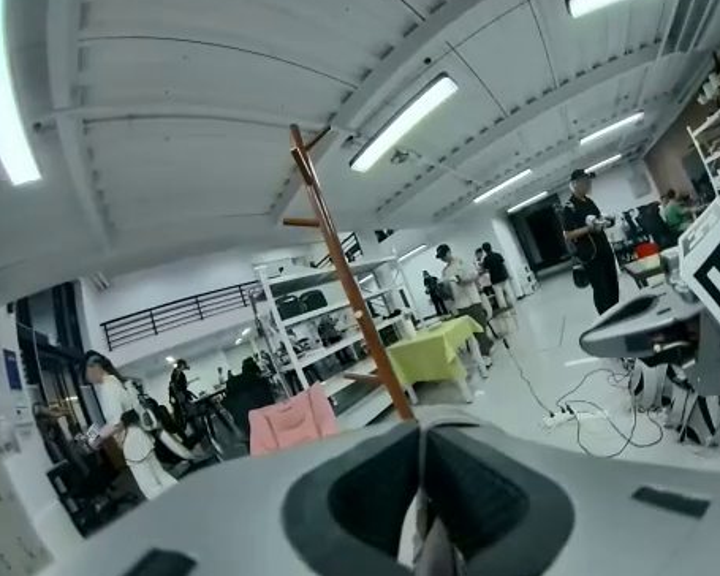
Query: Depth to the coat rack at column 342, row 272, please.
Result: Somewhere near 53.2 centimeters.
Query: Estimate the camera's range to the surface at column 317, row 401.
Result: That's 170.4 centimeters.
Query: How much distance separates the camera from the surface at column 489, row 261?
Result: Close to 377.6 centimeters.
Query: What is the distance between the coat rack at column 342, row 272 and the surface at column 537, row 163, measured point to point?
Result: Looks like 491.3 centimeters.
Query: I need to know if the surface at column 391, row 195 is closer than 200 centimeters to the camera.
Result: no
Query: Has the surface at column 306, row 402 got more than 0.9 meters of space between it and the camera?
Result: yes
